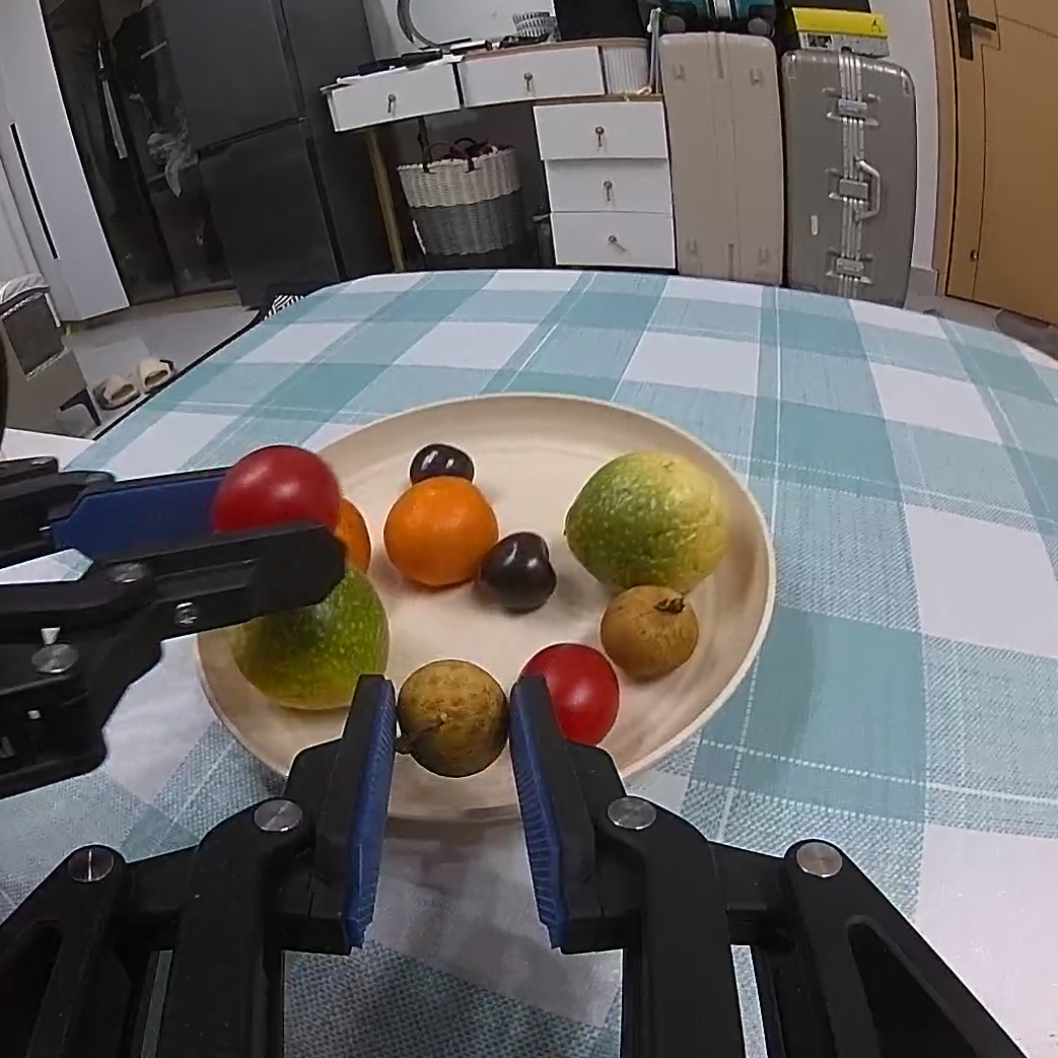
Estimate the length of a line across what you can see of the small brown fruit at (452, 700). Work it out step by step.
Actual span ~ 2.5 cm
Endpoints: (452, 659), (452, 777)
Apparent span = 777 - 659 = 118 px
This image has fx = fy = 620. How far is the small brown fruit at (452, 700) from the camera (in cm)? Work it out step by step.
Depth = focal length * actual span / apparent span = 620 * 2.5 / 118 = 13.1 cm
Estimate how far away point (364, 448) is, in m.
0.295
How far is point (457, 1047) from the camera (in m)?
0.118
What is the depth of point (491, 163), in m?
1.661
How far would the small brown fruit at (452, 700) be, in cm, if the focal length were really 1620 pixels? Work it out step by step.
Depth = focal length * actual span / apparent span = 1620 * 2.5 / 118 = 34.3 cm
